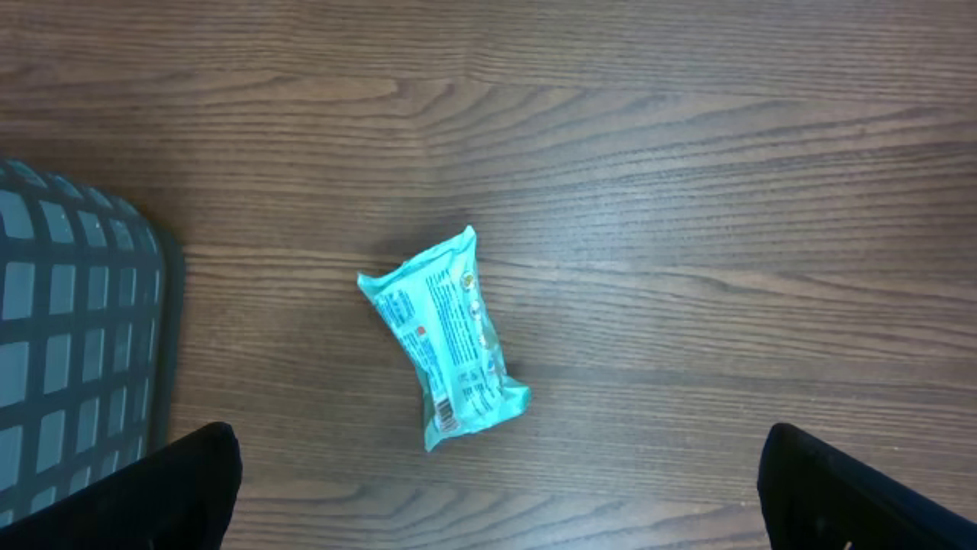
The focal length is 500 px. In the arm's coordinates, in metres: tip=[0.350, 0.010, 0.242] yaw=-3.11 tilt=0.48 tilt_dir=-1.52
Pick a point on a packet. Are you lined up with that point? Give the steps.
Packet: pixel (425, 298)
Where the gripper would land: (491, 337)
Gap right in the image ~ -0.043 m
Gap up in the image ~ 0.024 m
Image right, in the arm's axes = (cos(yaw), sin(yaw)) = (cos(-3.11), sin(-3.11)) = (-1.000, -0.032)
Image up, in the arm's axes = (-sin(yaw), cos(yaw)) = (0.032, -1.000)
Move = gap right * image right + gap up * image up = -0.043 * (-1.000, -0.032) + 0.024 * (0.032, -1.000) = (0.044, -0.023) m
Goal = tip + move = (0.350, 0.010) + (0.044, -0.023) = (0.394, -0.013) m
Distance to move = sqrt(0.044**2 + (-0.023)**2) = 0.050 m
Lined up (within 0.02 m)? 0.050 >= 0.02, so no
